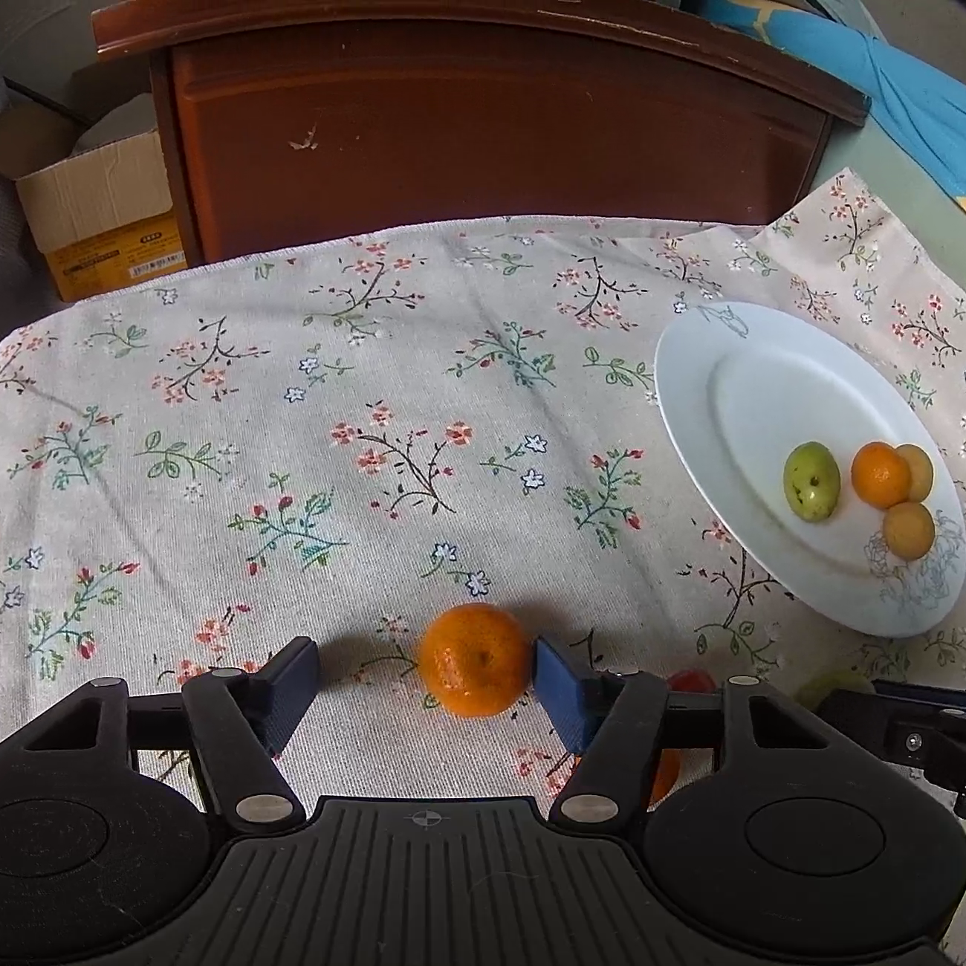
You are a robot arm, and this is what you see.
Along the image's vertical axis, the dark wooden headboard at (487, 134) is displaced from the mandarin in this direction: up.
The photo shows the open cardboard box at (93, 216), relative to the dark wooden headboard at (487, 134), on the left.
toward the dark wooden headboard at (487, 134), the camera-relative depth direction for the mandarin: farther
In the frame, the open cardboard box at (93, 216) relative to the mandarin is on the left.
